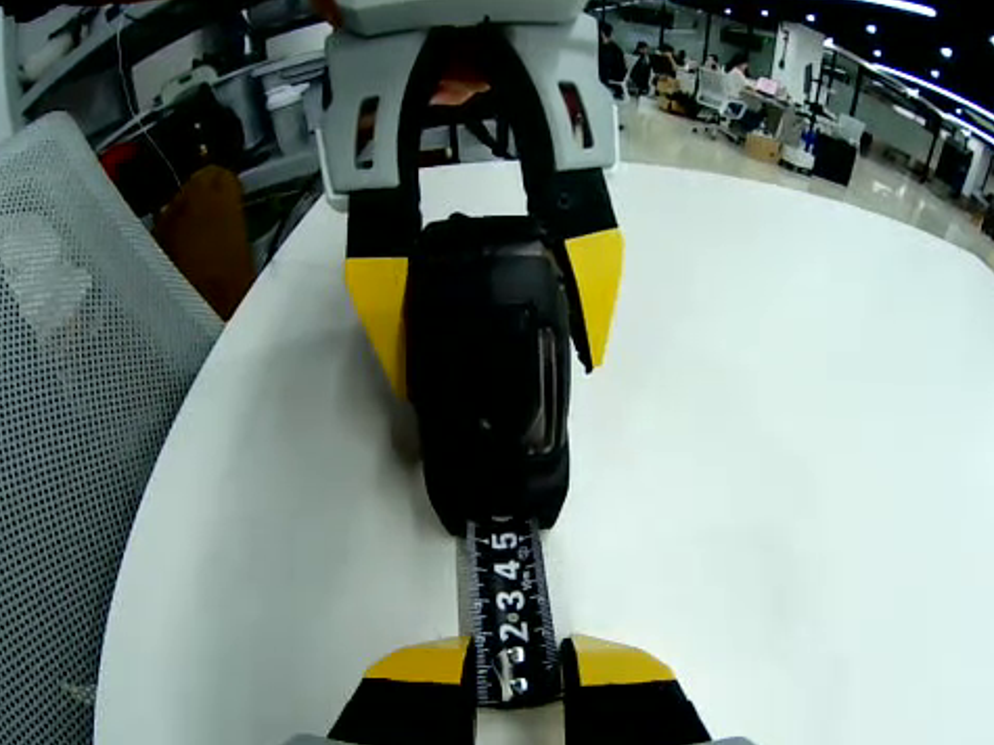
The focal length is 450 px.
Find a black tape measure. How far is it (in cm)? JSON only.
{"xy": [507, 584], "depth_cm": 12.5}
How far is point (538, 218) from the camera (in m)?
0.129
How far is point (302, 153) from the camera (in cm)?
79.5
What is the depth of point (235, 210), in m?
0.671
